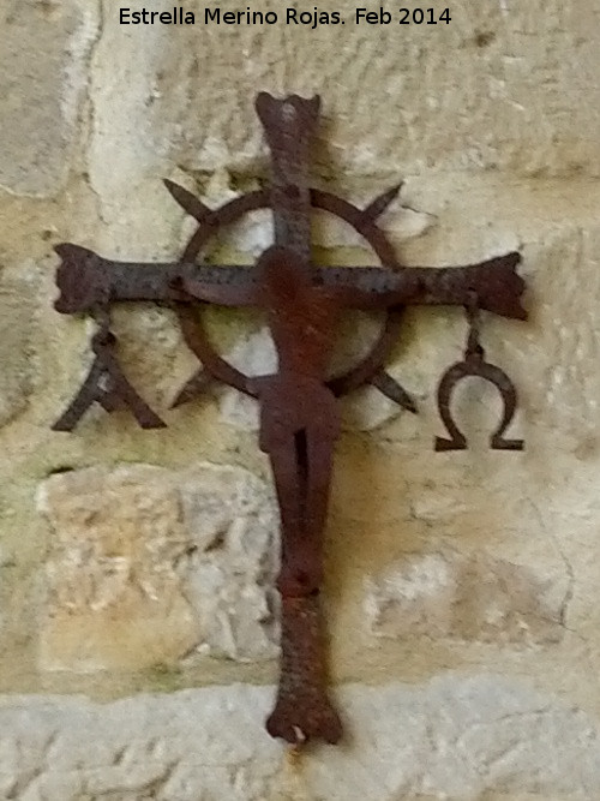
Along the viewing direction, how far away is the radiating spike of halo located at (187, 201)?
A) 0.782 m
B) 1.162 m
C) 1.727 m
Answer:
C
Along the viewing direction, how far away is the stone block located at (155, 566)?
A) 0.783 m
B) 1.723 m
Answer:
B
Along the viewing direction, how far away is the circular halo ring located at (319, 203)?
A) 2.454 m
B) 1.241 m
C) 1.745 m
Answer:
C
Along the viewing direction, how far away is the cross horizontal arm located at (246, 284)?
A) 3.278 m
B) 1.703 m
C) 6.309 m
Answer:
B
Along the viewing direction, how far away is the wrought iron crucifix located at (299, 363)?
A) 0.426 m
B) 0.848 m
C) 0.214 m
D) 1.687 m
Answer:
D
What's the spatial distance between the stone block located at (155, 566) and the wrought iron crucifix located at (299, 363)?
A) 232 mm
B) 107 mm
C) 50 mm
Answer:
A
